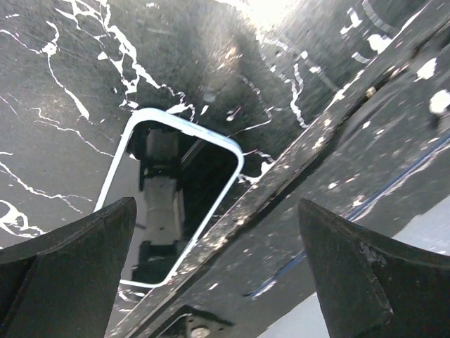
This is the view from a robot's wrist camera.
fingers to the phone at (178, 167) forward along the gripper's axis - 4.0cm.
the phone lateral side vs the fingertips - Left.
